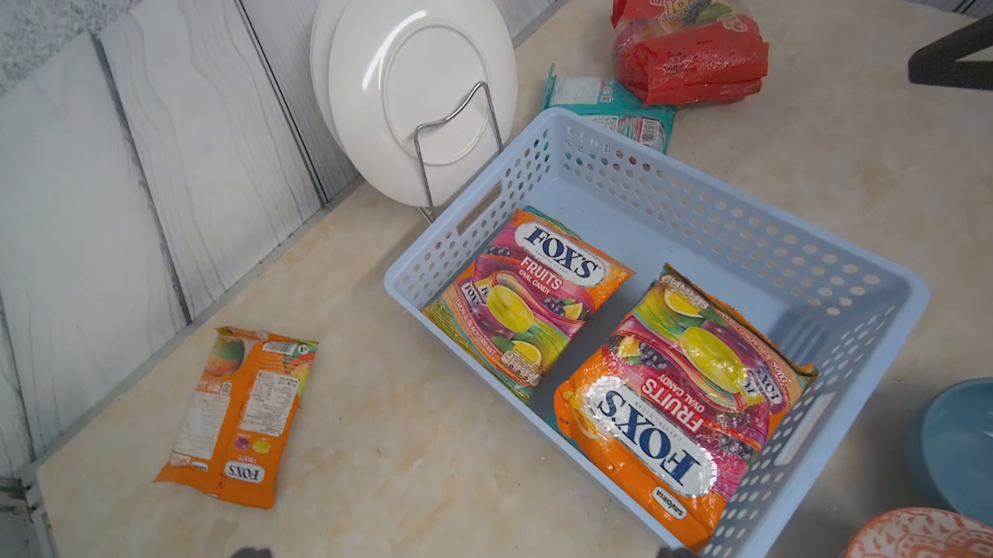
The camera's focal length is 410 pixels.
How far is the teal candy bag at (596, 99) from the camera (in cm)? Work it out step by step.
Actual size: about 15.8 cm
Opposite edges: (547, 81), (671, 128)
Size in the image = sqrt((671 - 547)^2 + (128 - 81)^2) = 133 px
Depth = focal length * actual size / size in the image = 410 * 15.8 / 133 = 48.7 cm
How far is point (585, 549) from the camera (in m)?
0.332
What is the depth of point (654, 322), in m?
0.317
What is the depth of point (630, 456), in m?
0.296
